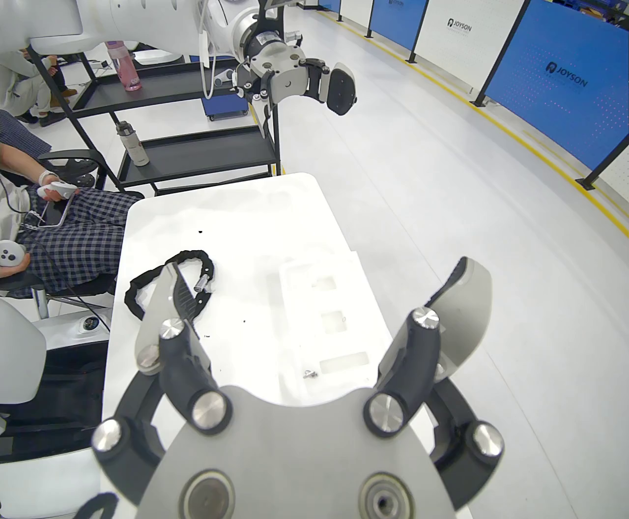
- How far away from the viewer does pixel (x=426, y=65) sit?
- 305 cm.
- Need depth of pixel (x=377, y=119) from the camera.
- 219 cm.
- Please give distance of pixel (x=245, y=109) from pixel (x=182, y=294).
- 224 cm.
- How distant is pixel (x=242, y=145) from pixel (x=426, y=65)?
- 338 cm.
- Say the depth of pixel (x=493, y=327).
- 113 cm.
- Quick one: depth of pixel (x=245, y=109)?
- 194 cm.
